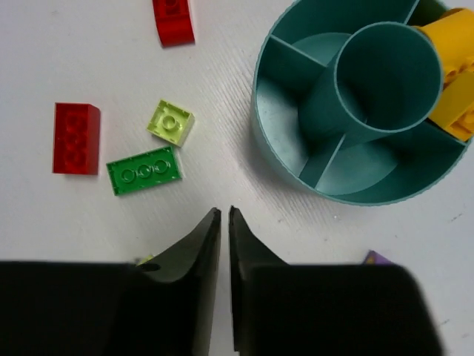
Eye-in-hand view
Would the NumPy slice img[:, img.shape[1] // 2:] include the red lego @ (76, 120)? no
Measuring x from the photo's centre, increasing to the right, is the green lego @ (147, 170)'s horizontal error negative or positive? negative
